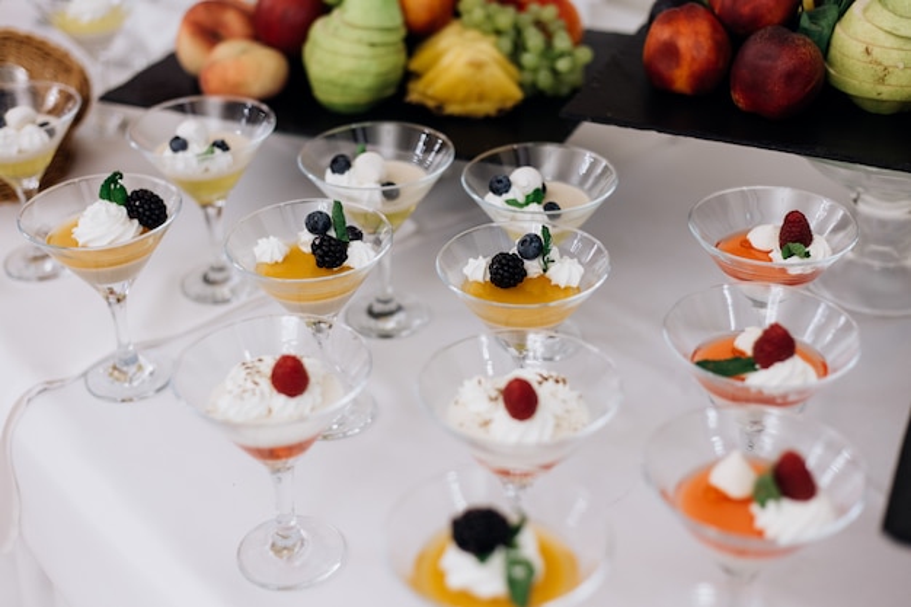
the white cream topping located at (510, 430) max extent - 7.0 cm
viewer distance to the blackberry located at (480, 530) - 71.6 cm
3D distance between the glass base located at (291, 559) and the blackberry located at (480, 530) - 15.9 cm
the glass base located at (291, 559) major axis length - 5.8 cm
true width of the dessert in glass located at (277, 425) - 9.7 cm
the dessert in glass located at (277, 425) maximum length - 14.3 cm
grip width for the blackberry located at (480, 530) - 2.2 cm
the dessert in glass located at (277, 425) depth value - 77.3 cm
